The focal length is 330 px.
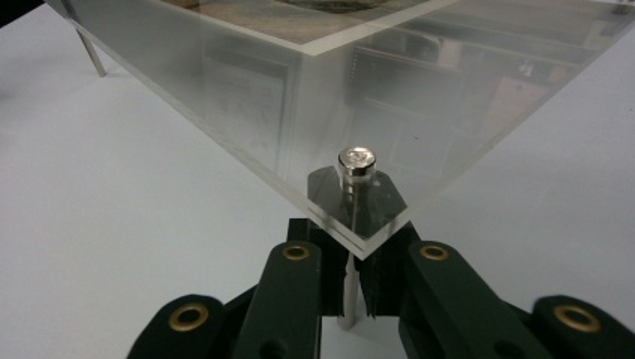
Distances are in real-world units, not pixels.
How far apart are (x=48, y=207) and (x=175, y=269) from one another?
0.105 meters

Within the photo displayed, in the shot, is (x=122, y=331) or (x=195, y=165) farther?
(x=195, y=165)

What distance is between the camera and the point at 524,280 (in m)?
0.114

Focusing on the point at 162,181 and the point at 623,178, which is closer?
the point at 623,178

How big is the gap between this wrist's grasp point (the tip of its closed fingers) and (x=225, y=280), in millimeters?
60

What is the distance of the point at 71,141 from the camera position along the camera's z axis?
8.83 inches

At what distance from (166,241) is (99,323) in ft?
0.131

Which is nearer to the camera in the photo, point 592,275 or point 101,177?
point 592,275

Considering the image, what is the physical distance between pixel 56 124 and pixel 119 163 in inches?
3.83

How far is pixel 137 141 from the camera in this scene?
20.7 cm

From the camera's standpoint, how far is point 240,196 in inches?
6.24

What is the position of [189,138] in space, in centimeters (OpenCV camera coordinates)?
(-7.7, -2.5, 19.7)

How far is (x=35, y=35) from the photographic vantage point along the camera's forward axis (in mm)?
406

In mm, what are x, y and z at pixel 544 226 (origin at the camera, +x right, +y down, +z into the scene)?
(87, 18, 124)

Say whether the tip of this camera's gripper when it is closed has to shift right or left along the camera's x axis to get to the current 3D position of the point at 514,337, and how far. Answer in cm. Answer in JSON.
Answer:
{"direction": "right", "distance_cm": 2.0}

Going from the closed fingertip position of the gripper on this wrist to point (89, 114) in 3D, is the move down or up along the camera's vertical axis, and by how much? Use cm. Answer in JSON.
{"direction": "up", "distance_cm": 5.6}

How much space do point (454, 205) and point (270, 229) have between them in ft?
0.260

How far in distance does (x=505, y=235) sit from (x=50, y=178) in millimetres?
252

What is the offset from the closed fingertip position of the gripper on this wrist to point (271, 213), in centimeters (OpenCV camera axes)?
(-2.9, 0.9, 3.6)

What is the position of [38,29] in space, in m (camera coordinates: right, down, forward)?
(-0.360, -0.194, 0.418)

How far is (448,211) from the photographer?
135mm

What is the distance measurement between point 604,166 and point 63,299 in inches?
9.34

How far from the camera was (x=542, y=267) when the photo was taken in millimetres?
115

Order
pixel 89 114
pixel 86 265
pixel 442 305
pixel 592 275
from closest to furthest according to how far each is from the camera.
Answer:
pixel 442 305
pixel 592 275
pixel 86 265
pixel 89 114

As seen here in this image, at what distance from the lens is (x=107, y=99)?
253 millimetres

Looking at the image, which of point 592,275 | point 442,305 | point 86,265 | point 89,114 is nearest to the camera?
point 442,305

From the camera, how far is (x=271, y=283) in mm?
60
